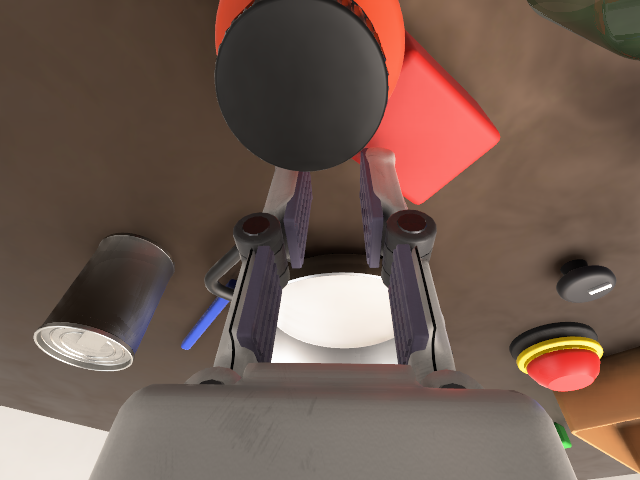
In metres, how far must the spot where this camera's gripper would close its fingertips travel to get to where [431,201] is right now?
0.108

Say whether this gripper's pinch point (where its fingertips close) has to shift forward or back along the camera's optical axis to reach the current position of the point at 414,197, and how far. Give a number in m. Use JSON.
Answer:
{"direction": "forward", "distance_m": 0.035}

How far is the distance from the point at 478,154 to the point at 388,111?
1.86 inches

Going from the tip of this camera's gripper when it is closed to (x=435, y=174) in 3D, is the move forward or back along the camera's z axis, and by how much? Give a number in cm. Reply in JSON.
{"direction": "forward", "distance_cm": 2.5}

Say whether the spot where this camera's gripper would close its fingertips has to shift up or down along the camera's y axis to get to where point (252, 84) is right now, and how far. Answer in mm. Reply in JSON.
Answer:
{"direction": "up", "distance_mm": 19}

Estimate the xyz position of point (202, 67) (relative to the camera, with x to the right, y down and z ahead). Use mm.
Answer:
(-59, -86, 169)

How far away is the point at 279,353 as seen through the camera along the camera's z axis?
0.323 metres

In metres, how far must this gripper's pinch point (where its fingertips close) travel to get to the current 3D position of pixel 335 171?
0.076

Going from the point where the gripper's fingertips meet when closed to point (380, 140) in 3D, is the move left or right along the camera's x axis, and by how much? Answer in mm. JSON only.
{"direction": "right", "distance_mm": 21}

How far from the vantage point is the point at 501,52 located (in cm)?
15.9

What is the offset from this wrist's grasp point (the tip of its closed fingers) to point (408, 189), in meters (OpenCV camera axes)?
(0.038, -0.007, 0.032)

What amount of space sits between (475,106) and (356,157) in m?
0.055

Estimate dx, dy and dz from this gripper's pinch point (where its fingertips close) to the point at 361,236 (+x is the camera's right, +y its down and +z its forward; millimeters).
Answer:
(24, 16, 109)

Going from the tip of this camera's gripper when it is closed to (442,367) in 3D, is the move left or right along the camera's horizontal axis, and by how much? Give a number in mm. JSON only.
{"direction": "right", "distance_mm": 22}

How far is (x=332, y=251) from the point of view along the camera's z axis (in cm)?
25.6

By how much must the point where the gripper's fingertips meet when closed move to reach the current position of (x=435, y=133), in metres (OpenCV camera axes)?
(0.044, -0.028, 0.011)

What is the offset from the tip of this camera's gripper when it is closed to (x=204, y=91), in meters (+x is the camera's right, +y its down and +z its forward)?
(-0.066, -0.060, 0.042)

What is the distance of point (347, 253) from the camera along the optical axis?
25.2cm

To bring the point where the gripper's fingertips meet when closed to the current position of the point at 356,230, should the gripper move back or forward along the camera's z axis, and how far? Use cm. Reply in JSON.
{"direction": "forward", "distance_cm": 10.5}

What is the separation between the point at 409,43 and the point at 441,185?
6.5 centimetres
